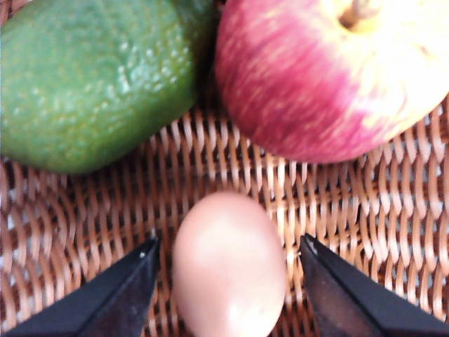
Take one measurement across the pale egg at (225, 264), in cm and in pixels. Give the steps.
Physical span ≈ 4.1 cm
Edge pixels: (172, 264), (285, 264)
Apparent span = 285 - 172 = 113 px
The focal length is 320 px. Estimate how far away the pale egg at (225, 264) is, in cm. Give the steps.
Distance from the camera = focal length × physical span / apparent span = 320 × 4.1 / 113 = 11.6 cm
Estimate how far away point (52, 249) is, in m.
0.128
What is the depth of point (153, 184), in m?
0.139
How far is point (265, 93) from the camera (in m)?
0.080
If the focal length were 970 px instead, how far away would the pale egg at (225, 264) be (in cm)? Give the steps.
Distance from the camera = focal length × physical span / apparent span = 970 × 4.1 / 113 = 35.2 cm
